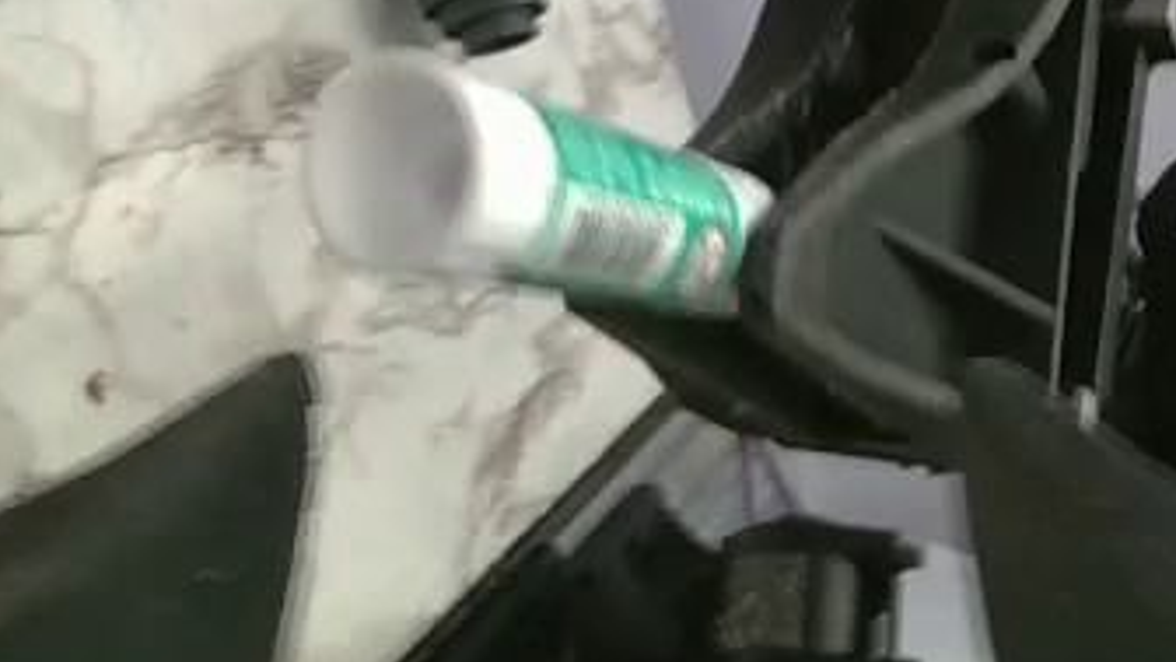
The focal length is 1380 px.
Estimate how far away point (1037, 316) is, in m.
0.223
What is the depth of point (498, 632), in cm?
53.7
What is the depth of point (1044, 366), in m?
0.225
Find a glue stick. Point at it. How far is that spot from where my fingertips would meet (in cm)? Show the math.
Where the fingertips would meet: pixel (635, 391), depth ≈ 14.9 cm
Glue stick: pixel (442, 173), depth ≈ 12.5 cm
Ahead = object depth - fingertip depth = 12.5 - 14.9 = -2.4 cm
Right of the fingertips ≈ -1.6 cm
Down from the fingertips ≈ -2.3 cm
Total distance = √(ahead² + right² + down²) = √((-2.4)² + (-1.6)² + (-2.3)²) = 3.7 cm
